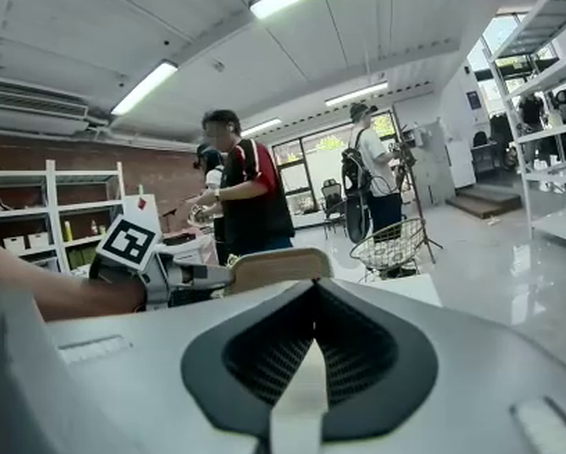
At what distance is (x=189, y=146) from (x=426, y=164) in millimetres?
4836

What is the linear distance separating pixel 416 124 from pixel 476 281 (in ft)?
11.484

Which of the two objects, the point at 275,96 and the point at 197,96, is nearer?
the point at 197,96

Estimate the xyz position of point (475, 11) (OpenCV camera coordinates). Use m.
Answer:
(2.354, -2.573, 1.063)

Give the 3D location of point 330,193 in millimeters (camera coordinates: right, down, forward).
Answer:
(1006, -690, 4335)

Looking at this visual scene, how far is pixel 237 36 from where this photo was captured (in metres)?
1.688

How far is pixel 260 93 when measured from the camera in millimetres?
3059

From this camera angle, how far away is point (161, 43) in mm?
1534

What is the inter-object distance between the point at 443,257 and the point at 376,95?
3527 mm

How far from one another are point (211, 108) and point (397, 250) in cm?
356.8

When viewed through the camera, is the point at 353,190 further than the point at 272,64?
No

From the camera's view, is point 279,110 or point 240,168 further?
point 279,110

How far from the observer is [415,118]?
11.051 feet

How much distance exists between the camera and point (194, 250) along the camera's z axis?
176.1cm

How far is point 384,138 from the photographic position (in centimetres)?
377.8

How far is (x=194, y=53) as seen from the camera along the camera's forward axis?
65.42 inches

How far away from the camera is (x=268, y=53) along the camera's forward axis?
2.063m

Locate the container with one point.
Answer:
[279,270]
